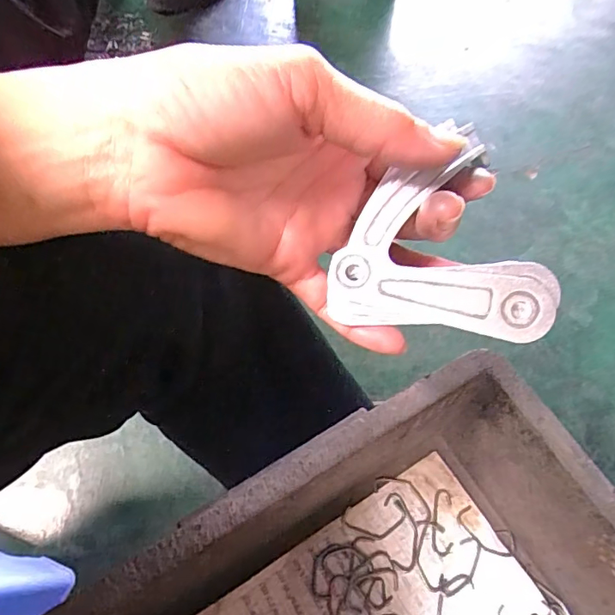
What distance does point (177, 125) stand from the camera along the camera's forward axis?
14.7cm

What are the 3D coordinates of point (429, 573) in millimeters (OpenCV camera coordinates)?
(74, 162, 309)

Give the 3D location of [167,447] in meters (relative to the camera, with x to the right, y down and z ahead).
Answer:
(-0.168, 0.169, 0.611)

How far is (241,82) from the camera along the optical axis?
0.14 metres

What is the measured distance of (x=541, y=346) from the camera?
0.66 meters

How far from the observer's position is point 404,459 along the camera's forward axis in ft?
1.10

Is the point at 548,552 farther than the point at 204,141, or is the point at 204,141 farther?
the point at 548,552

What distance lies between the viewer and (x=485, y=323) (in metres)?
0.17

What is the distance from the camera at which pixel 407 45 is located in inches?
47.73

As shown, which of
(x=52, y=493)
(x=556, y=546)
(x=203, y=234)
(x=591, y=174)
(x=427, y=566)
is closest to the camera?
(x=203, y=234)

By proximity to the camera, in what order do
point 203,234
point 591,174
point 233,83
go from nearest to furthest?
point 233,83
point 203,234
point 591,174

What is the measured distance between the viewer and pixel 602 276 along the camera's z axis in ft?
2.32

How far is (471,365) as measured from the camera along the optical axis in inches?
9.91

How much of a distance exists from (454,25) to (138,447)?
1.12 metres

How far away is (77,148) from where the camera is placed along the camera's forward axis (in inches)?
6.05

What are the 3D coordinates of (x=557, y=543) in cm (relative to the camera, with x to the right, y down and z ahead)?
(13.1, 12.4, 26.7)

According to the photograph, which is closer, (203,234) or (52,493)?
(203,234)

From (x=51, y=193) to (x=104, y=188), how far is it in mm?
20

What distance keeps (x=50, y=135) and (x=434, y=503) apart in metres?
0.29

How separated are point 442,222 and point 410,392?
0.11 m

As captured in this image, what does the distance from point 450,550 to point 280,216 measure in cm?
24.5

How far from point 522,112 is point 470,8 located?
424mm

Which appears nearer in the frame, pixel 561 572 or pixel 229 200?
pixel 229 200
